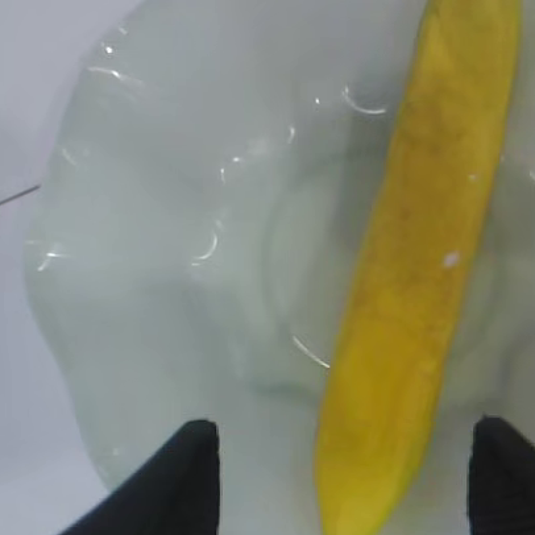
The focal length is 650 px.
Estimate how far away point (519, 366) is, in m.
0.23
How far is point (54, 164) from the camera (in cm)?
22.2
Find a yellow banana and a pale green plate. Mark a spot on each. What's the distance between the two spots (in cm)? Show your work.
Yellow banana: at (418, 290), depth ≈ 19.4 cm
Pale green plate: at (148, 198), depth ≈ 23.8 cm
Offset in the image plane ≈ 9.9 cm
Depth offset = 23.8 − 19.4 = 4.4 cm
Total distance = √(offset in the image plane² + depth offset²) = √(9.9² + 4.4²) = 10.8 cm
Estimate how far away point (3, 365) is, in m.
0.25
